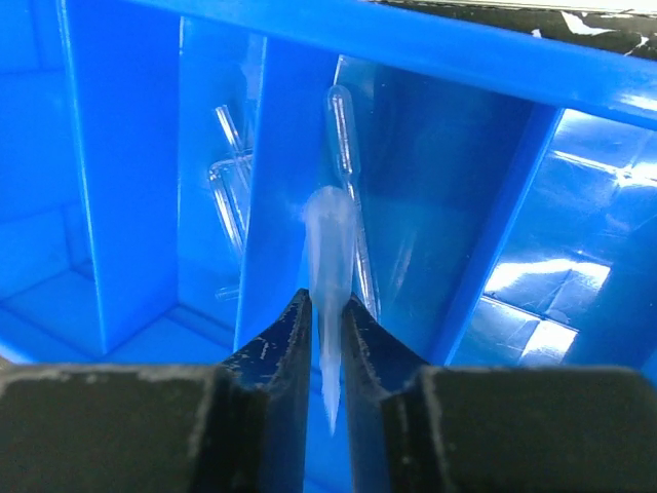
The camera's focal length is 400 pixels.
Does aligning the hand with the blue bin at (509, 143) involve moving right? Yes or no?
Yes

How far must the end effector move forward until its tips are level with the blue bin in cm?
5

